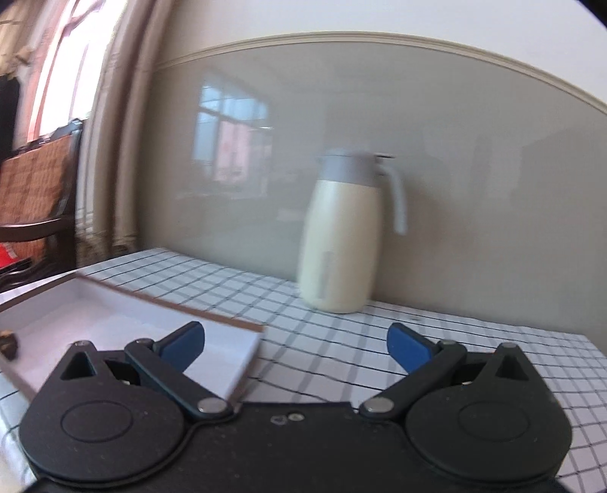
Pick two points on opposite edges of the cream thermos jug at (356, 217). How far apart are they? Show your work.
True size ≈ 26.8 cm
Edges: (339, 313), (369, 152)
Size in pixels = sqrt((369 - 339)^2 + (313 - 152)^2) = 164 px
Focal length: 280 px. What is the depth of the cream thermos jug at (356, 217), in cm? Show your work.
Depth = focal length * true size / size in pixels = 280 * 26.8 / 164 = 45.8 cm
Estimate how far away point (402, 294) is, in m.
0.54
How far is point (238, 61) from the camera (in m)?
0.56
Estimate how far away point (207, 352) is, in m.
0.31
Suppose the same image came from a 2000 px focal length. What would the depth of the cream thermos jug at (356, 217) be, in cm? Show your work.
Depth = focal length * true size / size in pixels = 2000 * 26.8 / 164 = 326.8 cm
